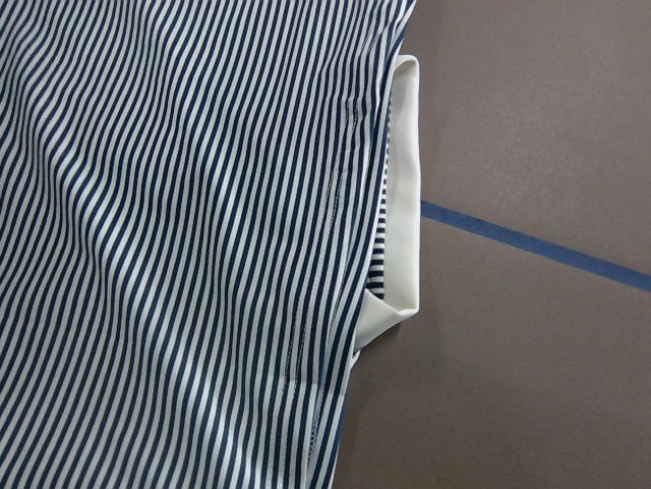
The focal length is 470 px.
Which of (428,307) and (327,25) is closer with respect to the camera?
(428,307)

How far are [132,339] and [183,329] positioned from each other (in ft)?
0.094

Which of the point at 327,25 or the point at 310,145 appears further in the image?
the point at 327,25

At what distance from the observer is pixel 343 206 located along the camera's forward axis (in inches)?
11.07

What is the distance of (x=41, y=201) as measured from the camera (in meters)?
0.288

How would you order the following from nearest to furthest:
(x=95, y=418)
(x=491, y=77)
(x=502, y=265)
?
(x=95, y=418) → (x=502, y=265) → (x=491, y=77)

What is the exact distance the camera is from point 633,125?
1.009ft

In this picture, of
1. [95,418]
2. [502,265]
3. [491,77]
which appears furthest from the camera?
[491,77]

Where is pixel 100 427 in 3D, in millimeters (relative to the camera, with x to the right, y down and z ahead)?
(-122, 99, 252)

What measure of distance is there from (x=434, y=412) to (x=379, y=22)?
0.804 ft

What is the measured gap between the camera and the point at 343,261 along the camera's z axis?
10.53 inches

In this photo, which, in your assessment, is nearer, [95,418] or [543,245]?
[95,418]

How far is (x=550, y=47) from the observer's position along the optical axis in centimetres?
32.5

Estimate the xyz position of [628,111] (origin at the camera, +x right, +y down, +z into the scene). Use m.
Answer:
(0.200, -0.087, 0.310)

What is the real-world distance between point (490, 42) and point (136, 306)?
0.948 feet

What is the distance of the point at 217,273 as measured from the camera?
10.75 inches

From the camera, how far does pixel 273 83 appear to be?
308mm

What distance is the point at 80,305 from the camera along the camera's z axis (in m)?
0.270

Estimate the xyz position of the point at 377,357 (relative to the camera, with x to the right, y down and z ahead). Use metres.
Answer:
(0.029, 0.065, 0.269)

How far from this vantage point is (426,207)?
0.295m

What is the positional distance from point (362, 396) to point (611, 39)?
0.974ft

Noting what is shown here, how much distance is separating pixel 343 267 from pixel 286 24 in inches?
6.97

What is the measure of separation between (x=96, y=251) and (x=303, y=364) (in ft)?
0.454
